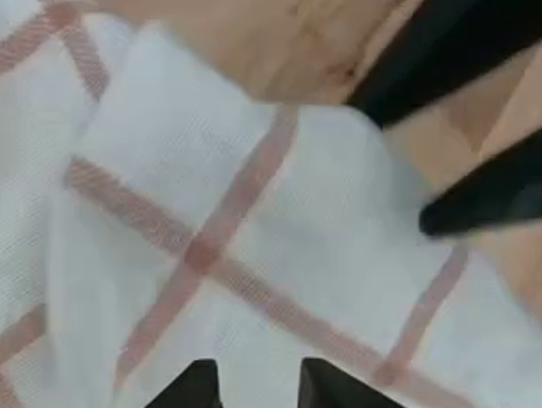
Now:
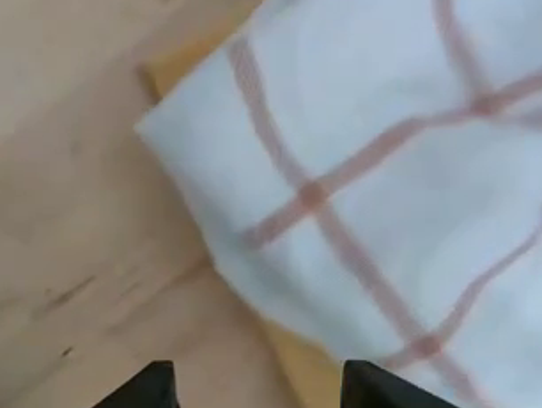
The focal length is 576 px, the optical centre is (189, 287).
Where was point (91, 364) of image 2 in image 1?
out of view
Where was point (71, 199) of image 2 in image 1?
out of view
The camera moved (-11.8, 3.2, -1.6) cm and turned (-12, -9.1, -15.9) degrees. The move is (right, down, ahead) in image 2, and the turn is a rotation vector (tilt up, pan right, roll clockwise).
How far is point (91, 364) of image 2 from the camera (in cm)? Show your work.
Same point in image 1: out of view, so can't triangulate
Depth by eye: about 22.8 cm
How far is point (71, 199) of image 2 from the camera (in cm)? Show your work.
Same point in image 1: out of view, so can't triangulate
Depth by eye: about 21.9 cm
